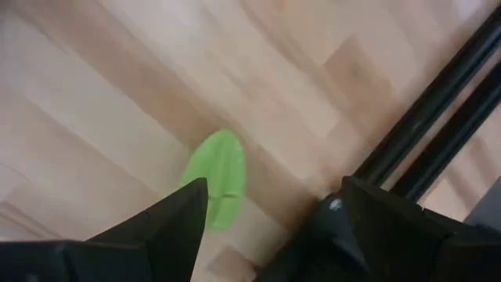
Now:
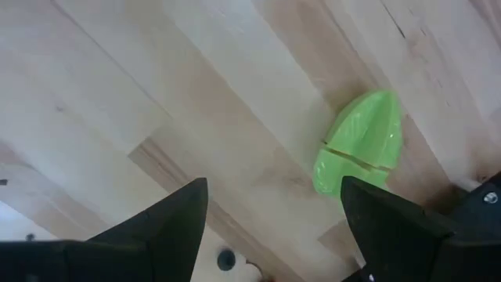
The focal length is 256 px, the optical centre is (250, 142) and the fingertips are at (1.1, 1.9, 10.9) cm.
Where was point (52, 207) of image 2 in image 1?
out of view
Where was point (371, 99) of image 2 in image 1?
[209, 138]
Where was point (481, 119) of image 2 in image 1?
[320, 139]
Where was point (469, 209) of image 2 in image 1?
[317, 218]
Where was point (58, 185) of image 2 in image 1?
out of view
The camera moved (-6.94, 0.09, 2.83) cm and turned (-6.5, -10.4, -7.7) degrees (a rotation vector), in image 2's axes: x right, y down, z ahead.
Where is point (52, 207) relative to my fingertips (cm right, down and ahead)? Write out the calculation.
Same point in image 1: out of view, so can't triangulate
Depth ≈ 18.6 cm
Right of the camera ≈ -14.7 cm
Down from the camera ≈ 4.8 cm
Offset = (right, down, depth) - fingertips = (-14.7, 4.8, 18.6) - (1.1, 1.9, 10.9) = (-15.8, 2.9, 7.7) cm
Between the fingers? no
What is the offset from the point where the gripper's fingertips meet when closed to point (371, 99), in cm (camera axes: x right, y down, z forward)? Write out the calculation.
Same point in image 1: (209, 138)
Lens distortion: small
Without the rotation = (209, 138) rotated by (6.5, 10.4, 7.7) degrees = (258, 107)
Parallax in x = 258 - 371 = -113 px
Pixels from centre = 258 - 250 = 8 px
Depth = (focal length × move right - pixels from centre × move ahead) / parallax = (256 × (-6.94) - 8 × 2.83) / (-113) = (-1776.64 - 22.64) / (-113) = -1799.28 / (-113) = 15.9 cm
Right of the camera = (x - centre x) × depth / focal length = (371 - 250) × 15.9 / 256 = 7.5 cm
Down from the camera = (y - centre y) × depth / focal length = (99 - 142) × 15.9 / 256 = -2.7 cm
Offset = (right, down, depth) - fingertips = (7.5, -2.7, 15.9) - (1.1, 1.9, 10.9) = (6.4, -4.6, 5.0) cm
Between the fingers? no
